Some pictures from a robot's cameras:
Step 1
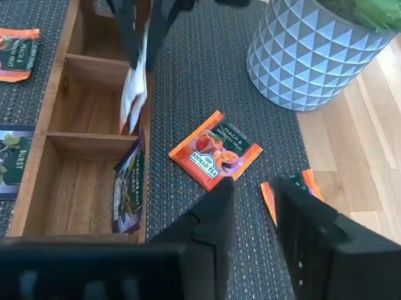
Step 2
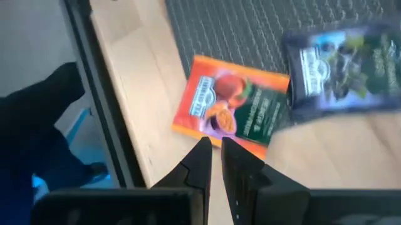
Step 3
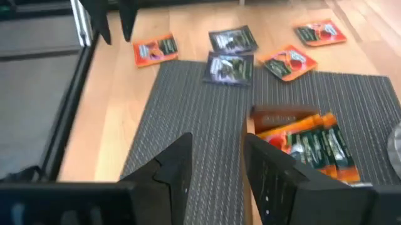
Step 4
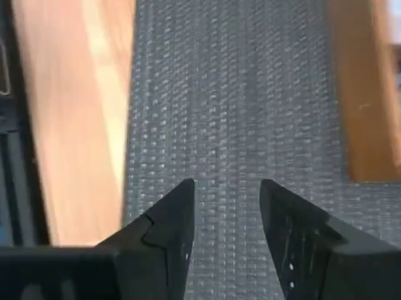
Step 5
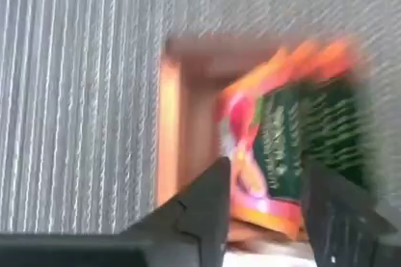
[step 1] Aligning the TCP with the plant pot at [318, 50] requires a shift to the right.
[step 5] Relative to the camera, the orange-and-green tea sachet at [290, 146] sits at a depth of 0.125 meters.
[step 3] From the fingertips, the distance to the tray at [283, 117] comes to 0.131 meters.
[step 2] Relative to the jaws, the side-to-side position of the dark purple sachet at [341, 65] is 0.088 meters to the right.
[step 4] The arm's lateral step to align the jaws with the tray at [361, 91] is 0.095 meters to the right.
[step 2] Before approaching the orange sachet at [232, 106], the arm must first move 0.014 meters to the right and 0.005 meters up.
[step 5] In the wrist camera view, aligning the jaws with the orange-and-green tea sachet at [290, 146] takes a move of 0.011 meters to the right and 0.005 meters up.
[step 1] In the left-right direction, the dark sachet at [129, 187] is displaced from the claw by 0.085 meters to the left.
